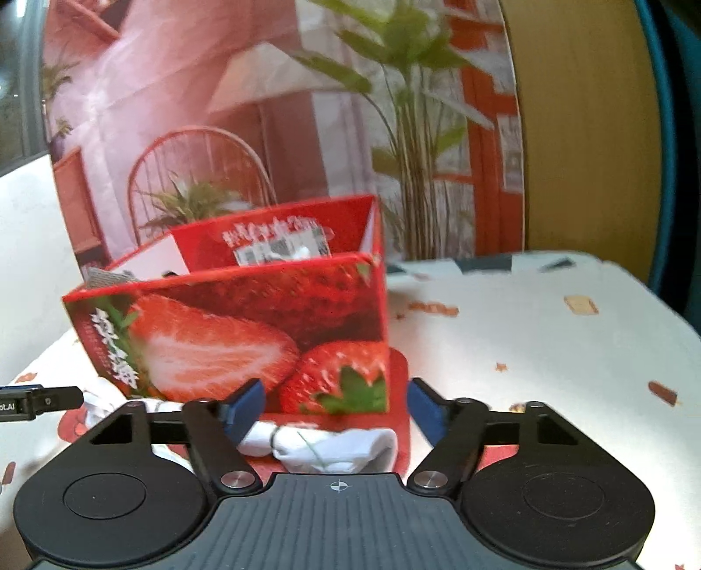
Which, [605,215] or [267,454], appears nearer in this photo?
[267,454]

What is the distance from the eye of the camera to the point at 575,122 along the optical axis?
43.0cm

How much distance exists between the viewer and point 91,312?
0.24 m

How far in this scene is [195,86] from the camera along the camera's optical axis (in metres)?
0.56

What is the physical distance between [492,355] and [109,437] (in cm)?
30.6

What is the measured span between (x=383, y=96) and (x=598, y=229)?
1.670 ft

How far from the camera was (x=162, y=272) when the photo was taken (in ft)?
1.36

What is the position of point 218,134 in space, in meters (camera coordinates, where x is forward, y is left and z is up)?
(0.610, 0.256, 0.372)

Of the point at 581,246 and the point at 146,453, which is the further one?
the point at 581,246

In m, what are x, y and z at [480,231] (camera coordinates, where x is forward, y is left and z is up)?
(0.627, -0.298, 0.156)

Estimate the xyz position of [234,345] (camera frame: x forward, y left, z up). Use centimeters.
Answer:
(23.5, 7.6, -2.9)

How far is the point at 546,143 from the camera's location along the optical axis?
1.628 ft

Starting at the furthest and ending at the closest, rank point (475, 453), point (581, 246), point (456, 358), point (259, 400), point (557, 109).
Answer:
point (581, 246) > point (557, 109) > point (456, 358) > point (259, 400) > point (475, 453)

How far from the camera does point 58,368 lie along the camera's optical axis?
1.238 feet

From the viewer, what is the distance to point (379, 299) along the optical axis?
0.21 metres

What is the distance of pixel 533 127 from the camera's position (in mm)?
497

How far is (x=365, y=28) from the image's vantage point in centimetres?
46.2

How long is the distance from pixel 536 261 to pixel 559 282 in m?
0.09

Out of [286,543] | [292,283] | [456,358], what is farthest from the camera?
[456,358]

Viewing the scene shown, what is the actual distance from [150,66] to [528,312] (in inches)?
35.85

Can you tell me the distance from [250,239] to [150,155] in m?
0.49

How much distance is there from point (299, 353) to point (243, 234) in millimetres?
265

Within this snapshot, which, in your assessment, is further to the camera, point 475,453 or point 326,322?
point 326,322
